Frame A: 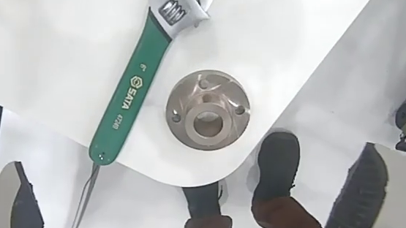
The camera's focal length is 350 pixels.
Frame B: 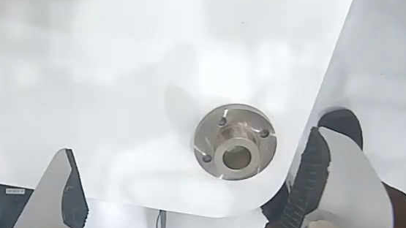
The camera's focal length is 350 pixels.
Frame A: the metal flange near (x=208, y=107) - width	0.055 m
